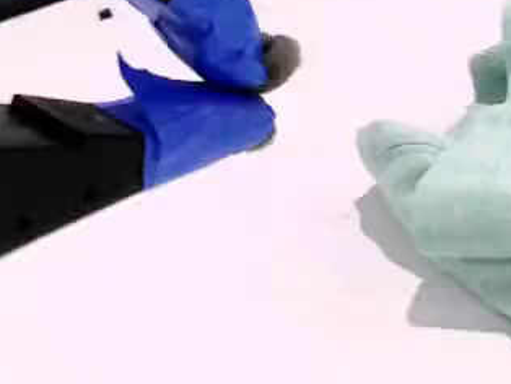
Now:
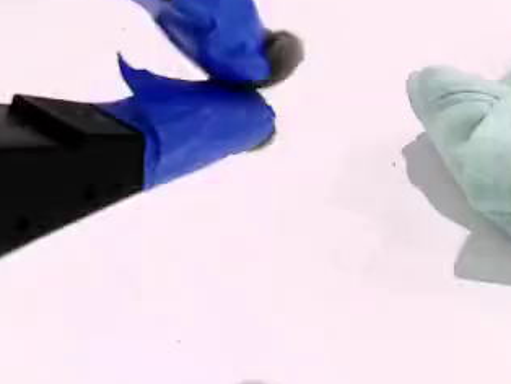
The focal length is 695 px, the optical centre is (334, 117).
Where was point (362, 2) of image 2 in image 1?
[312, 61]
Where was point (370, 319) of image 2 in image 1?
[326, 372]
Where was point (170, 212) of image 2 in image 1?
[122, 275]
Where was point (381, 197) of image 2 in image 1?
[335, 249]
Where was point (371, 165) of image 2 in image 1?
[325, 218]
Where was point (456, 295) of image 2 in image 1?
[410, 342]
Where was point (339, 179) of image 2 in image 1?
[293, 234]
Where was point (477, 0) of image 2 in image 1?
[422, 58]
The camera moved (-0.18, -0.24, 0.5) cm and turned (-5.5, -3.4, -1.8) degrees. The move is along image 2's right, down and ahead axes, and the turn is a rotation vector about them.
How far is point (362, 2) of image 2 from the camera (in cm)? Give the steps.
Same point in image 1: (312, 61)
Lens distortion: too large to triangulate
Depth ~ 30.1 cm
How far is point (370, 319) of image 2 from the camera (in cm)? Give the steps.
Same point in image 1: (326, 372)
Lens distortion: too large to triangulate
Depth ~ 14.1 cm
